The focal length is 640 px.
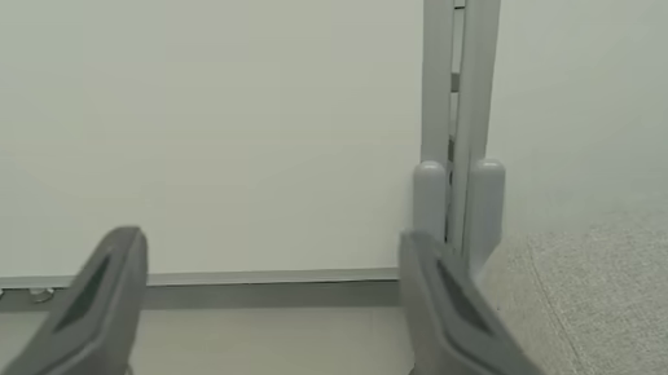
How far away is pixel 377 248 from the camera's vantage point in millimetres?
867

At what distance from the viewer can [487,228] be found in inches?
32.70

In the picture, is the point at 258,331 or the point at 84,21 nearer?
the point at 84,21

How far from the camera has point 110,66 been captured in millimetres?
744

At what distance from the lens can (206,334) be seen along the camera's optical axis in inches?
34.75

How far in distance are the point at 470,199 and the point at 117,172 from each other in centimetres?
45.2

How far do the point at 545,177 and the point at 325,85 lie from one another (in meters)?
0.292

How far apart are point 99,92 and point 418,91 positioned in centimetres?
38.7

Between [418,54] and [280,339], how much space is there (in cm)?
41.6

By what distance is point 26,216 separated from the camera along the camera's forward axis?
83.9cm

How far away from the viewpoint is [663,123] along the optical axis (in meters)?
0.784

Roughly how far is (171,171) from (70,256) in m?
0.210

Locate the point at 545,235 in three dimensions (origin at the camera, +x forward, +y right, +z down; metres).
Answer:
(0.483, 0.150, 0.036)

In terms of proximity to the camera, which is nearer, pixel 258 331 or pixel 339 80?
pixel 339 80

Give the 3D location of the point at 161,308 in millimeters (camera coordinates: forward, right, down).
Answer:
(935, -261, 185)

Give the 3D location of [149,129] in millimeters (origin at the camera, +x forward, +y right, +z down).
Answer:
(782, -232, -72)

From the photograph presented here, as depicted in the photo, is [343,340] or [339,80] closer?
[339,80]

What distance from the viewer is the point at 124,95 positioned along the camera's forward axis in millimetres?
760

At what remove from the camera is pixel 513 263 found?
0.483 metres

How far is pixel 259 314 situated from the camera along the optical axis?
0.915 meters

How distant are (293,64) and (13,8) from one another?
0.337m
